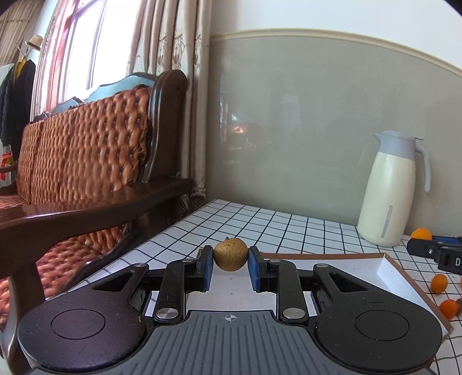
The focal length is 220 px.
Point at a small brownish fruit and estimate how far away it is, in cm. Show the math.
Location: (230, 253)
Edge pixels: (216, 265), (245, 244)
Size in the image = sqrt((245 - 216)^2 + (265 - 244)^2) = 36 px
Physical size ≈ 2.2 cm
Distance = focal length * physical size / size in the image = 220 * 2.2 / 36 = 13.4 cm
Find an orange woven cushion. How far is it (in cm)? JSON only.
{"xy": [63, 259], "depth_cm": 50.2}
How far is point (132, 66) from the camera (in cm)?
63.5
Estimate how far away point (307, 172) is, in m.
0.60
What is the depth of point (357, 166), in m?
0.53
